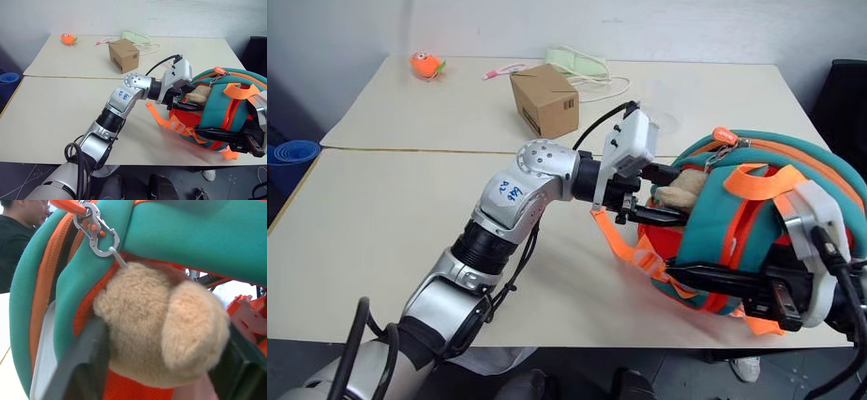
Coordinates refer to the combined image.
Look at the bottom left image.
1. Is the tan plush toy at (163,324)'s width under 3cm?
No
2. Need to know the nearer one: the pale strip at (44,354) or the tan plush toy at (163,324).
That would be the tan plush toy.
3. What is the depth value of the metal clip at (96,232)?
Close to 8.3cm.
